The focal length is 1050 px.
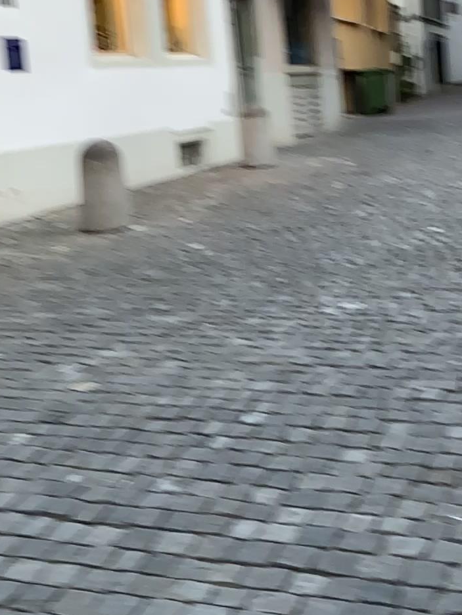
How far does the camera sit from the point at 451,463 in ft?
10.5

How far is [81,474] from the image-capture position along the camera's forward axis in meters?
3.33

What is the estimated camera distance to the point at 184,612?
8.19 feet

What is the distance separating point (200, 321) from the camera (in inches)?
196

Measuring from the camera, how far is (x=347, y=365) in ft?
13.7

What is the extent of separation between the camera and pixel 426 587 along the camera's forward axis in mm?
2518

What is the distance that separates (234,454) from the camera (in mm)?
3414

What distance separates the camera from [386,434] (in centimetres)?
347
